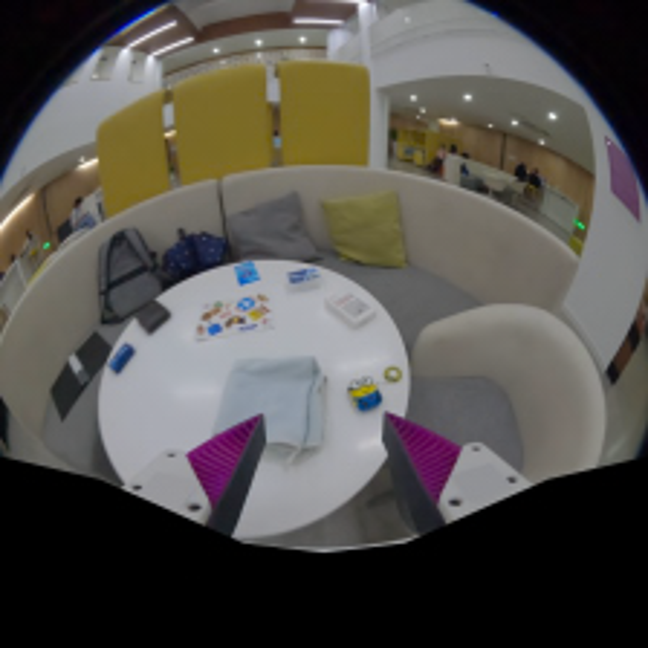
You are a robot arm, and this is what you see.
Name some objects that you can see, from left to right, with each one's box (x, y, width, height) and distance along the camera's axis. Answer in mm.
gray backpack: [98, 229, 64, 95], 1000 mm
dark blue case: [110, 344, 26, 29], 530 mm
black wallet: [136, 301, 35, 32], 625 mm
sticker sheet: [197, 295, 78, 46], 656 mm
light blue cloth: [214, 356, 110, 101], 480 mm
blue card: [234, 260, 26, 26], 804 mm
blue and white packet: [286, 269, 35, 20], 716 mm
yellow-green pillow: [321, 191, 87, 75], 1228 mm
white calculator: [327, 292, 49, 35], 637 mm
yellow and blue toy: [347, 376, 35, 35], 459 mm
yellow tape roll: [385, 367, 17, 15], 518 mm

